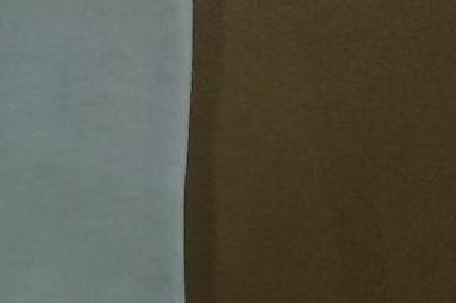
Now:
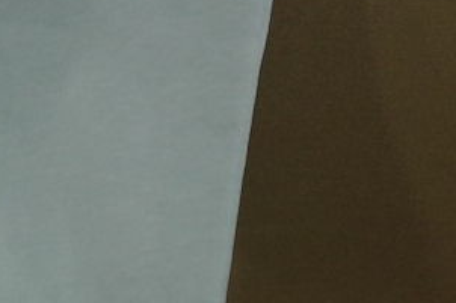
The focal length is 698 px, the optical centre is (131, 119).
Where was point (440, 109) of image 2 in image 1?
[389, 235]
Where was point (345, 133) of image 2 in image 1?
[273, 266]
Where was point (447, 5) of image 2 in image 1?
[393, 106]
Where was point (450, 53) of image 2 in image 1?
[399, 165]
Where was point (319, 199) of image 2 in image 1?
out of view
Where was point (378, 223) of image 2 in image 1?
out of view
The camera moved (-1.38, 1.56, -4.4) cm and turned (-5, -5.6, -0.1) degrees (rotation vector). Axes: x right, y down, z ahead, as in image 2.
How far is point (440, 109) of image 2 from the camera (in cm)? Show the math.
Same point in image 1: (389, 235)
Lens distortion: small
Corrected for the turn = (389, 235) rotated by (5, 5.6, 0.1) degrees = (466, 177)
Shift in y = 177 - 109 = 68 px
Pixels from centre = 177 - 119 = 58 px
Depth = (focal length × move down - pixels from centre × move ahead) / shift = (698 × 1.56 - 58 × (-4.4)) / 68 = (1088.88 - (-255.2)) / 68 = 1344.08 / 68 = 19.8 cm
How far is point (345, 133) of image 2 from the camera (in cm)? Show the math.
Same point in image 1: (273, 266)
Lens distortion: small
Corrected for the turn = (273, 266) rotated by (5, 5.6, 0.1) degrees = (343, 206)
Shift in y = 206 - 133 = 73 px
Pixels from centre = 206 - 119 = 87 px
Depth = (focal length × move down - pixels from centre × move ahead) / shift = (698 × 1.56 - 87 × (-4.4)) / 73 = (1088.88 - (-382.8)) / 73 = 1471.68 / 73 = 20.2 cm
